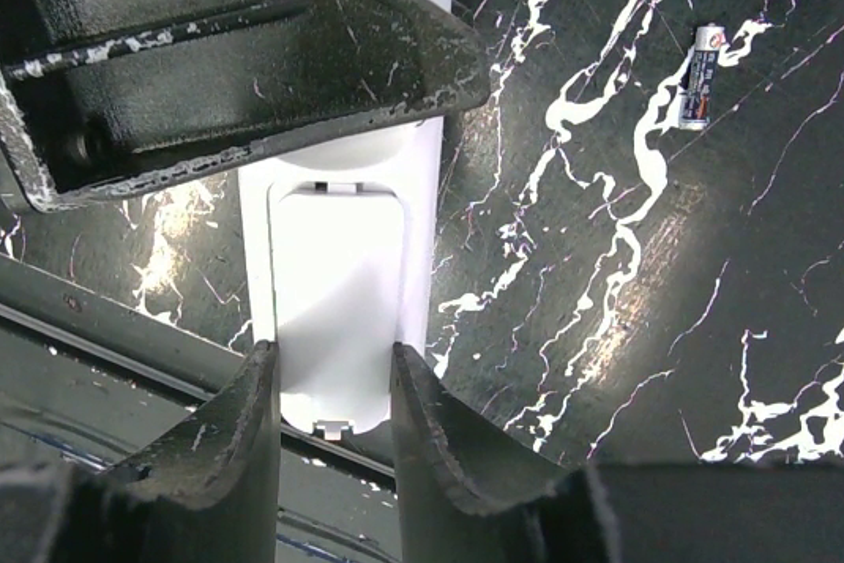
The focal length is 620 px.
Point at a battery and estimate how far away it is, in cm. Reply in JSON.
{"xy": [710, 37], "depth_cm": 25.3}
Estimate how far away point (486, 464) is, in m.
0.077
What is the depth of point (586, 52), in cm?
26.9
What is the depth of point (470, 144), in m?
0.287
